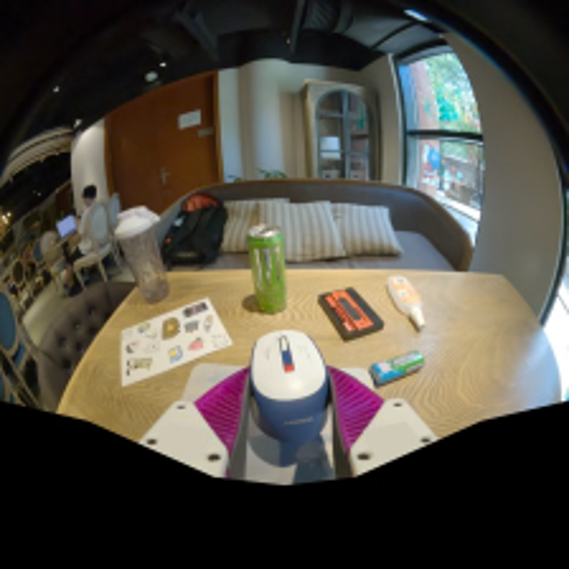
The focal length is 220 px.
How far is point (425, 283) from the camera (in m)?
0.468
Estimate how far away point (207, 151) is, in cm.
244.0
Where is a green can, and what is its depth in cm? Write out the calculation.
Pixel: (265, 245)
Opposite edges: (253, 269), (283, 267)
Apparent size = sqrt((283 - 253)^2 + (269 - 267)^2) = 30 px
True size ≈ 5.1 cm
Depth = focal length * true size / apparent size = 220 * 5.1 / 30 = 37.4 cm
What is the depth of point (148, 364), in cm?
31.4
